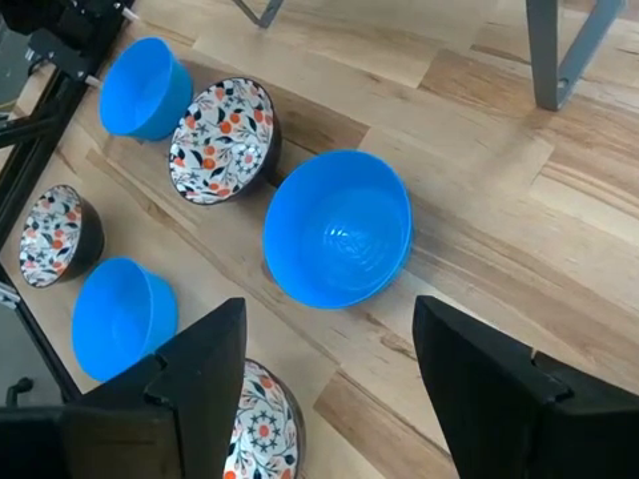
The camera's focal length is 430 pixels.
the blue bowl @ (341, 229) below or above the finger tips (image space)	Above
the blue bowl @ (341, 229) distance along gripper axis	246 millimeters
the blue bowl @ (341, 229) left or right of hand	Right
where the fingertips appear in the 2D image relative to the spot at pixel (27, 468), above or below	Above
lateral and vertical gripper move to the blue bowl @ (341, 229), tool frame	Right by 28 millimeters / down by 61 millimeters
